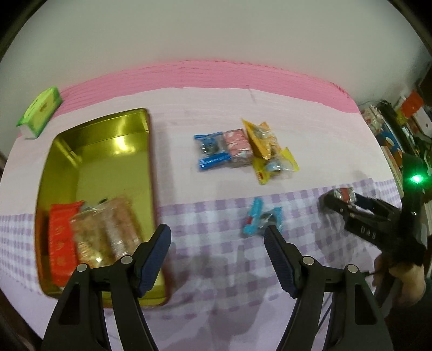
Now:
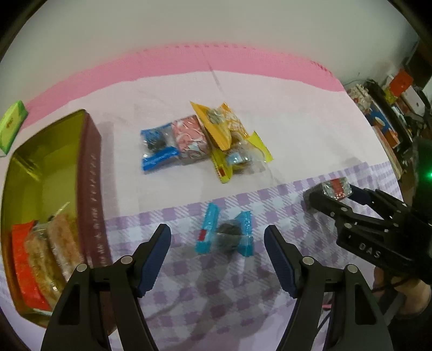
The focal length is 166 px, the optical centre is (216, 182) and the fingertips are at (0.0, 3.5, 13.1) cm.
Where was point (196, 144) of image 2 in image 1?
[245, 152]
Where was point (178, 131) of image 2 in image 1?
[229, 141]
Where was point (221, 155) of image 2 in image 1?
[261, 163]
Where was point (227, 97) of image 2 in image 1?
[263, 114]
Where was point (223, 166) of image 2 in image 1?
[263, 171]
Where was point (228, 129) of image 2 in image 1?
[269, 143]
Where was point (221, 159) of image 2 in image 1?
[261, 166]
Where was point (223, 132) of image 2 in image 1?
[265, 146]
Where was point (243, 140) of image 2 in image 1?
[278, 153]
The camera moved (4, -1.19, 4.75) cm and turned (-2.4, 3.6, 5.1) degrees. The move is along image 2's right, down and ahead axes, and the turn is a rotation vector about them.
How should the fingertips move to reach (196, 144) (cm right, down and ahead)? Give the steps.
Match in image 1: (245, 152)
Lens distortion: small
Corrected for the turn = (245, 152) rotated by (2.4, -3.6, -5.1) degrees = (231, 143)
Parallax in x = 231 − 196 = 35 px
Pixels from centre = 231 − 216 = 15 px
Depth = (focal length × move right − pixels from centre × move ahead) ÷ parallax = (166 × 4 − 15 × 4.75) ÷ 35 = (664 − 71.25) ÷ 35 = 592.75 ÷ 35 = 16.9 cm
Right of the camera = (x − centre x) × depth ÷ focal length = (196 − 216) × 16.9 ÷ 166 = -2.0 cm
Down from the camera = (y − centre y) × depth ÷ focal length = (144 − 182) × 16.9 ÷ 166 = -3.9 cm
From the fingertips = (right, down, depth) − fingertips = (-2.0, -3.9, 16.9) − (0.0, 3.5, 13.1) = (-2.0, -7.4, 3.8) cm
Between the fingers? no
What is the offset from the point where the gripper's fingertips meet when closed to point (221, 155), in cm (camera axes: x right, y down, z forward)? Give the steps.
Match in image 1: (261, 163)
Lens distortion: too large to triangulate
Depth by eye ≈ 17.6 cm
Right of the camera = (x − centre x) × depth ÷ focal length = (221 − 216) × 17.6 ÷ 166 = 0.5 cm
Down from the camera = (y − centre y) × depth ÷ focal length = (155 − 182) × 17.6 ÷ 166 = -2.9 cm
From the fingertips = (right, down, depth) − fingertips = (0.5, -2.9, 17.6) − (0.0, 3.5, 13.1) = (0.5, -6.4, 4.5) cm
Between the fingers? no
